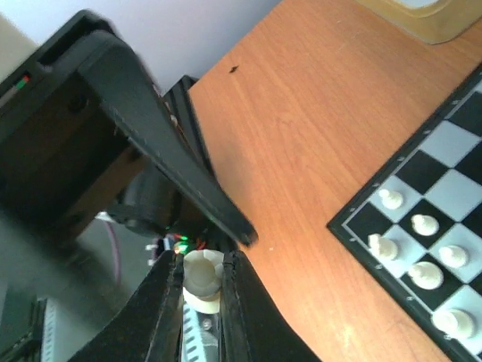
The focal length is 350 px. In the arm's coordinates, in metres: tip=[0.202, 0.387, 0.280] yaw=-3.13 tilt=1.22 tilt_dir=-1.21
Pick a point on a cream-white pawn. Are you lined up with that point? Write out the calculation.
Cream-white pawn: at (455, 322)
Where the gripper would land, going straight down: (210, 266)
Gap right in the picture ≈ 0.008 m
Gap up in the picture ≈ 0.008 m (measured in the arm's xy plane; from this camera angle, the point appears below the landing spot)
Picture right, in the arm's axes = (cos(yaw), sin(yaw)) = (cos(-3.13), sin(-3.13)) = (-1.000, -0.012)
Picture up, in the arm's axes = (-sin(yaw), cos(yaw)) = (0.012, -1.000)
Move = gap right × picture right + gap up × picture up = 0.008 × (-1.000, -0.012) + 0.008 × (0.012, -1.000) = (-0.008, -0.008) m
Target = tip + move = (0.202, 0.387) + (-0.008, -0.008) = (0.194, 0.379) m
Distance to move = √((-0.008)² + (-0.008)²) = 0.011 m
Lined up (within 0.02 m)? 0.011 < 0.02, so yes
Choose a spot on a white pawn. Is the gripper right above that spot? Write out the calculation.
White pawn: at (392, 200)
Where the gripper would land, going straight down: (210, 266)
Gap right in the picture ≈ -0.006 m (measured in the arm's xy plane; from this camera angle, the point appears right of the landing spot)
Gap up in the picture ≈ 0.103 m
Picture right, in the arm's axes = (cos(yaw), sin(yaw)) = (cos(-3.13), sin(-3.13)) = (-1.000, -0.012)
Picture up, in the arm's axes = (-sin(yaw), cos(yaw)) = (0.012, -1.000)
Move = gap right × picture right + gap up × picture up = -0.006 × (-1.000, -0.012) + 0.103 × (0.012, -1.000) = (0.007, -0.103) m
Target = tip + move = (0.202, 0.387) + (0.007, -0.103) = (0.209, 0.284) m
Distance to move = √(0.007² + (-0.103)²) = 0.103 m
Lined up (within 0.02 m)? 0.103 ≥ 0.02, so no
